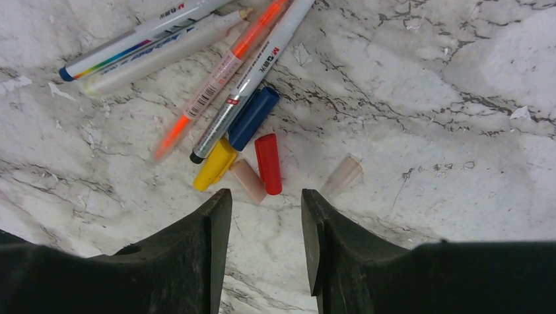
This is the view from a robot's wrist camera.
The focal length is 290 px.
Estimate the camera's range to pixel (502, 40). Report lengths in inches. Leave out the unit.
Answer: 5.4
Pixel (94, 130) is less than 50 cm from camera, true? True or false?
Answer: true
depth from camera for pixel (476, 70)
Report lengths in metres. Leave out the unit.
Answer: 0.146
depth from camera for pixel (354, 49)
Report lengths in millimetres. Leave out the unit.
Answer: 149
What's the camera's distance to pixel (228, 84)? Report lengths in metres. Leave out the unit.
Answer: 0.168
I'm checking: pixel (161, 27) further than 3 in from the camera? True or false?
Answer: true
